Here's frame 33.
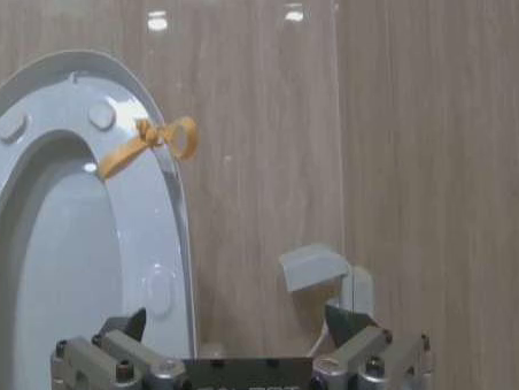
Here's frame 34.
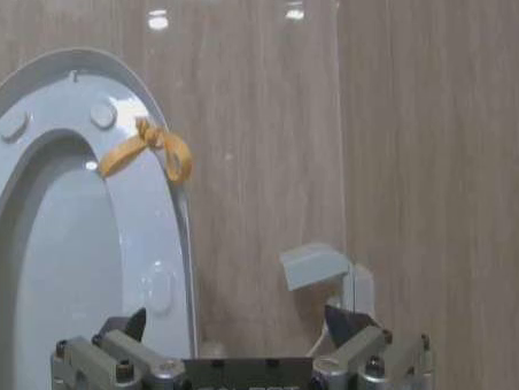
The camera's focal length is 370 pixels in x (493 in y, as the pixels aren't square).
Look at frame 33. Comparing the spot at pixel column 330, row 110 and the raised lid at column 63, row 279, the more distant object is the spot at pixel column 330, row 110.
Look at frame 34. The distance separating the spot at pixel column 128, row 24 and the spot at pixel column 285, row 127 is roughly 38.3 cm.
